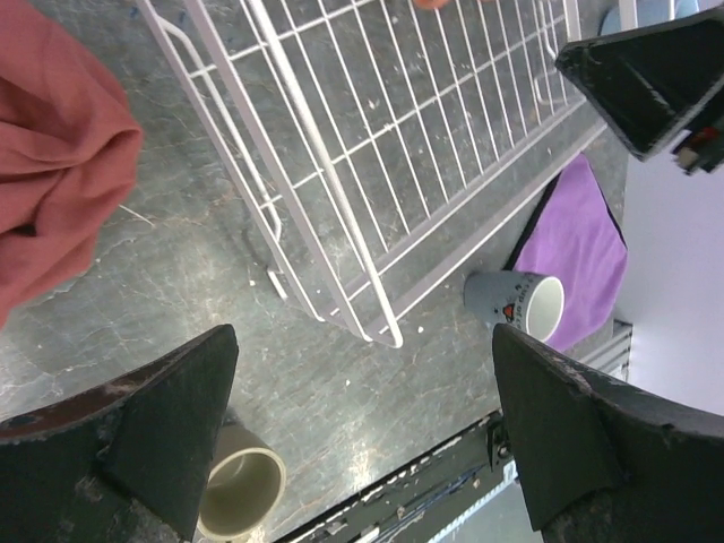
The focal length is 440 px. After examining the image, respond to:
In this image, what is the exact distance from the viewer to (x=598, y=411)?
0.079 meters

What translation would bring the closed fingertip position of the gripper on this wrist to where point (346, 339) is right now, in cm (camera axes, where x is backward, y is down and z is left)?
(-25.2, 4.3, 1.8)

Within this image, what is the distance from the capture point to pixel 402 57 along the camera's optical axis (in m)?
0.387

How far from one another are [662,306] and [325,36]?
2.417 ft

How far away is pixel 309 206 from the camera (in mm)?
354

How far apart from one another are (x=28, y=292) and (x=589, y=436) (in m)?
0.264

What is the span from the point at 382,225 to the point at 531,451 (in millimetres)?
308

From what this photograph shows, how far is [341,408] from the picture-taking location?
41.1 cm

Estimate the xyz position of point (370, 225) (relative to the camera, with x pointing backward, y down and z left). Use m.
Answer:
(-0.396, -0.040, -0.001)

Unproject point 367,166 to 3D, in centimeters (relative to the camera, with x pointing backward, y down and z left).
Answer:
(-38.3, -9.0, 0.2)

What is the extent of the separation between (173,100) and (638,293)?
31.97 inches

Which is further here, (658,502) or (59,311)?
(59,311)

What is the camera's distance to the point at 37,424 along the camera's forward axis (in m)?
0.068

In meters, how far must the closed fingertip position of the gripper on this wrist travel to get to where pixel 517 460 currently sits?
0.062

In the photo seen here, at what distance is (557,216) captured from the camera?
57.8 centimetres

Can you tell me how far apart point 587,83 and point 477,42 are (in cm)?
24.5

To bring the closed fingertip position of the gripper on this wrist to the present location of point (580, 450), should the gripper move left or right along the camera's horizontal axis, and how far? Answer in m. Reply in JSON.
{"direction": "right", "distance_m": 0.044}

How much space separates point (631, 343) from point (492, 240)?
505 mm

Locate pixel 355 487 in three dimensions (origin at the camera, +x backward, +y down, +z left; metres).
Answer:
(-0.440, 0.217, 0.013)

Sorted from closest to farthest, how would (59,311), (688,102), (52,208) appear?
(688,102)
(52,208)
(59,311)

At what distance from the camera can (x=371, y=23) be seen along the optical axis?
0.362m

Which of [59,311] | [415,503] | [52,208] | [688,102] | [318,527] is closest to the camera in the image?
[688,102]

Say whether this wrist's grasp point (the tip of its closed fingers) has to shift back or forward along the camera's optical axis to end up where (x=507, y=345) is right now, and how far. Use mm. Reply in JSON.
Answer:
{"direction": "back", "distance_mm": 20}

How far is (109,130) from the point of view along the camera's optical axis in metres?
0.219

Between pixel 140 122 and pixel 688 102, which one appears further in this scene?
pixel 140 122

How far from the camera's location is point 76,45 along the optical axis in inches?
8.57
